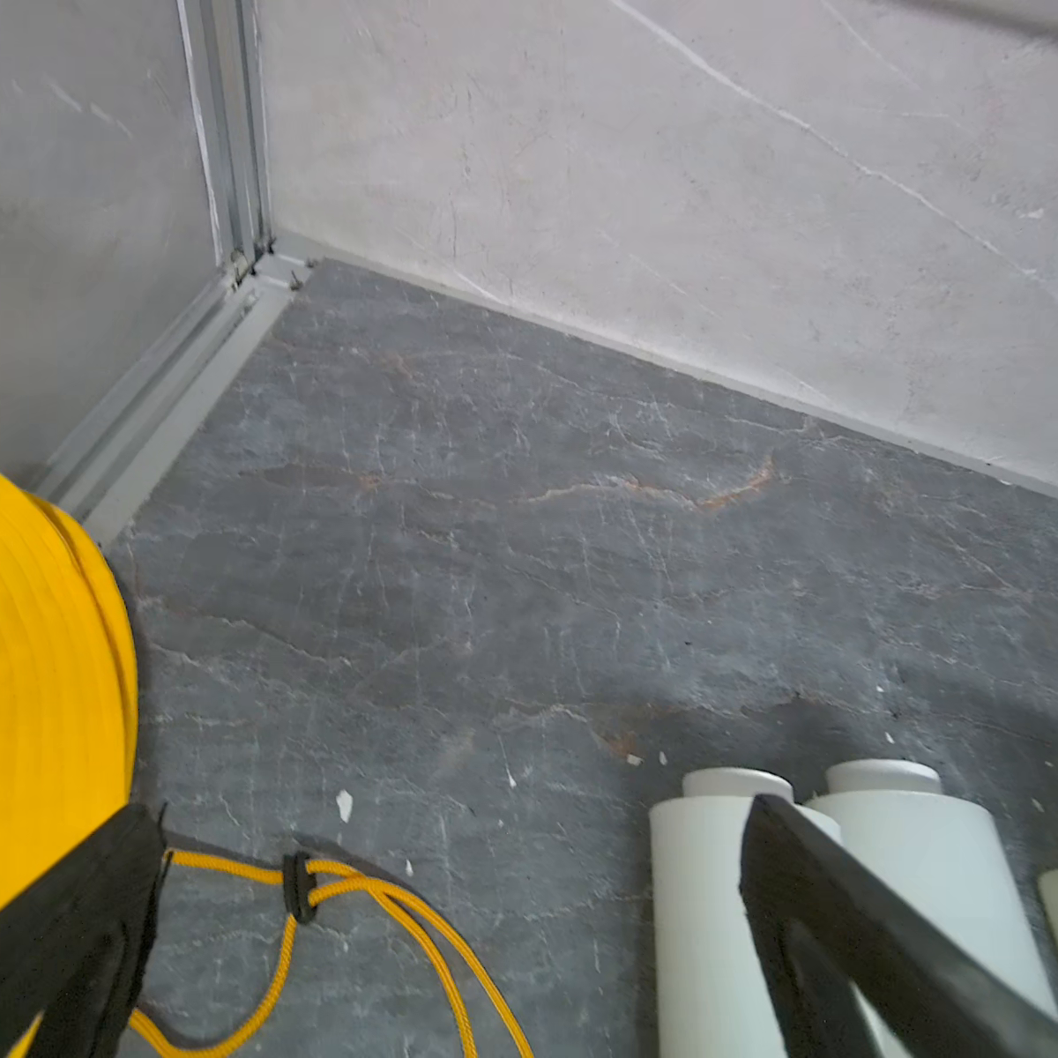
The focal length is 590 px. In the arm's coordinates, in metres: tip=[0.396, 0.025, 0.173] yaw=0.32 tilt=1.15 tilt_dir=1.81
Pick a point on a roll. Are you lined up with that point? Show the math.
Roll: at (713, 994)
Going straight down, the gripper lands at: (379, 935)
Error right in the image ≈ 0.100 m
Error up in the image ≈ -0.017 m
Image right, in the arm's axes = (cos(yaw), sin(yaw)) = (cos(0.32), sin(0.32)) = (0.949, 0.315)
Image up, in the arm's axes = (-sin(yaw), cos(yaw)) = (-0.315, 0.949)
Move = error right · image right + error up · image up = 0.100 · (0.949, 0.315) + (-0.017) · (-0.315, 0.949) = (0.100, 0.015) m
New position = tip + move = (0.396, 0.025) + (0.100, 0.015) = (0.496, 0.040) m
Length of the move = √(0.100² + 0.015²) = 0.101 m
Lined up (within 0.02 m)? 0.101 ≥ 0.02, so no
